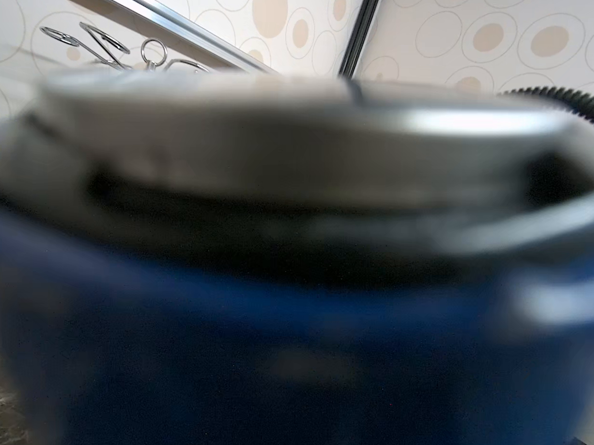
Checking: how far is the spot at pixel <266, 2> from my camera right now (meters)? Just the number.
0.647
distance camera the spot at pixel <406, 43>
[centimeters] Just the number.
83.1
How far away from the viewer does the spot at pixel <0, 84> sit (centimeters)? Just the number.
39.5
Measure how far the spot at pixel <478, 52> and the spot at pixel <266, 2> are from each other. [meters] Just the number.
0.486
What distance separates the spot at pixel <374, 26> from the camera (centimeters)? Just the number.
88.3
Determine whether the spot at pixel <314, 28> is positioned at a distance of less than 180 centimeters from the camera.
yes
